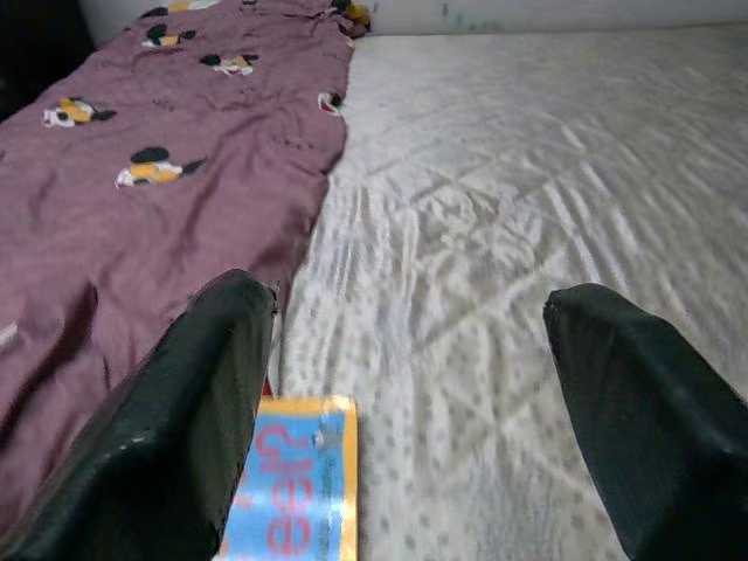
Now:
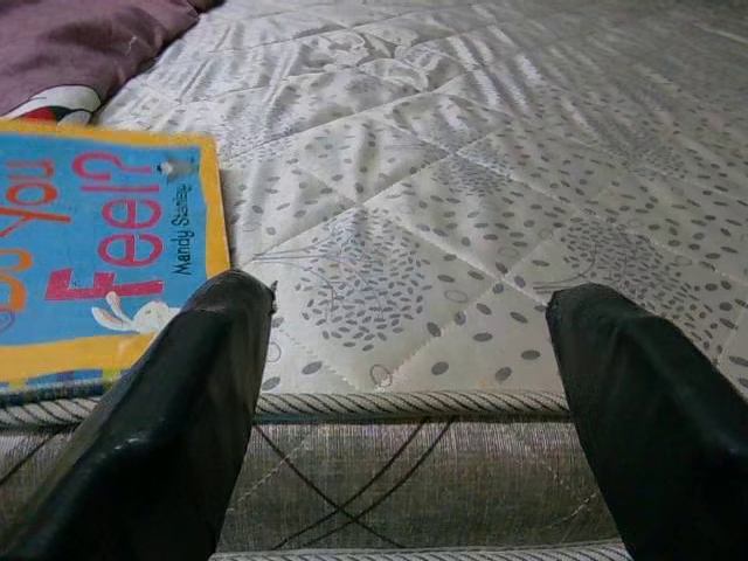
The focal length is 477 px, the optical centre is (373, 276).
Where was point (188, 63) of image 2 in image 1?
[332, 247]
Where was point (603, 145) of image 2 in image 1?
[702, 342]
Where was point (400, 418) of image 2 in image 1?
out of view
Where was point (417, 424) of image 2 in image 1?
out of view
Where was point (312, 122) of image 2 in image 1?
[446, 323]
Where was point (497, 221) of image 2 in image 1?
hidden
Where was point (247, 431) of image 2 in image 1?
on the gripper
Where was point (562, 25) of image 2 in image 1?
[653, 149]
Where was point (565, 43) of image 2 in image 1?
[657, 182]
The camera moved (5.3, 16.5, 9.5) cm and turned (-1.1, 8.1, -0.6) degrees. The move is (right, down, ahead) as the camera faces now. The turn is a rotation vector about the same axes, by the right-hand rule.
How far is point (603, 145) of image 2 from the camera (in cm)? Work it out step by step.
In image 1: (702, 342)
Lens distortion: small
With the camera's turn undone = (702, 342) rotated by (1.1, -8.1, 0.6) degrees = (610, 331)
Disparity in y = 331 − 145 = 186 px
Pixels from centre = 331 − 276 = 55 px
Depth = (focal length × move down − pixels from centre × move ahead) / disparity = (477 × 16.5 − 55 × 9.5) / 186 = (7870.5 − 522.5) / 186 = 7348 / 186 = 39.5 cm
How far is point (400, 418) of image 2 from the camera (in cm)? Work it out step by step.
In image 1: out of view, so can't triangulate
Depth ≈ 19.3 cm
